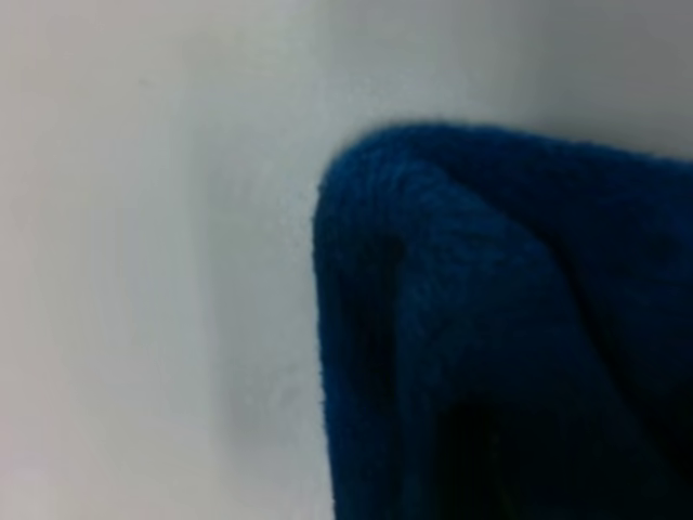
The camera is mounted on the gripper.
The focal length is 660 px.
Q: Need depth of the surface at (684,209) from the camera.
A: 10.6 centimeters
Q: What's the distance between the surface at (448,195) and the surface at (325,444)?
A: 5.5 centimeters
Q: Please report the distance between the lens and the surface at (437,106).
A: 11.3 centimeters
Q: camera to the surface at (448,195) distance pls
A: 10.8 centimeters
Q: I'd like the distance from the camera to the surface at (157,359).
A: 12.7 centimeters
